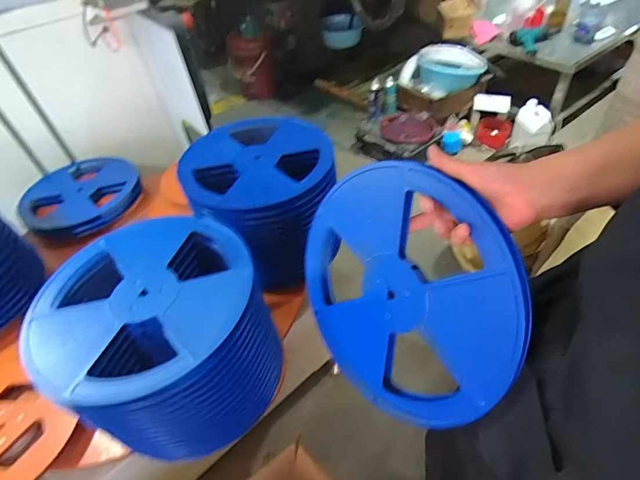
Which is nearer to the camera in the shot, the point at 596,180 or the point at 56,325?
the point at 596,180

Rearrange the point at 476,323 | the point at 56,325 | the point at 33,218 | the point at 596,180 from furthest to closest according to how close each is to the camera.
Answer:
the point at 33,218 → the point at 56,325 → the point at 476,323 → the point at 596,180

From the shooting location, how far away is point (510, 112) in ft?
7.204

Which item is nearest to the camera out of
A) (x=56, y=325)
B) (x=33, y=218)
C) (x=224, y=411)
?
(x=56, y=325)

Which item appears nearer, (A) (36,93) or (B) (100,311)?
(B) (100,311)

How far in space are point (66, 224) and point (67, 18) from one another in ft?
1.871

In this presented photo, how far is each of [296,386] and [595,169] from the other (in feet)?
3.424

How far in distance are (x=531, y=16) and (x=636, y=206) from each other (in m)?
2.532

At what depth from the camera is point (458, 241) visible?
391 millimetres

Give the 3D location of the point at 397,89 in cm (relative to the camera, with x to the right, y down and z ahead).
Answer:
(46.0, -87.4, 224.2)

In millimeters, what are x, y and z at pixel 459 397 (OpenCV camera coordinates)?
(158, 176, 425)

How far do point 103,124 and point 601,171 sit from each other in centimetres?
146.7

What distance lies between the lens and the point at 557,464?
31.6 cm

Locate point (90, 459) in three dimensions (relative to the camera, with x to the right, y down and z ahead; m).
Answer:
(-0.415, 0.402, 0.746)

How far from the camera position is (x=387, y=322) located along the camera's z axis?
492mm

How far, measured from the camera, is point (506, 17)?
2274mm

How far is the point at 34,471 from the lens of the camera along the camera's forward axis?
2.326ft

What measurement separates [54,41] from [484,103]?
2.018 meters

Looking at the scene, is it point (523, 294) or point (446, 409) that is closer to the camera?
point (523, 294)

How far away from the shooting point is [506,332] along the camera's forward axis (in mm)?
374

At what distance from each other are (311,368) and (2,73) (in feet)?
3.964

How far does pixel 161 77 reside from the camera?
1293 mm

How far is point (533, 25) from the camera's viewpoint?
2142 mm
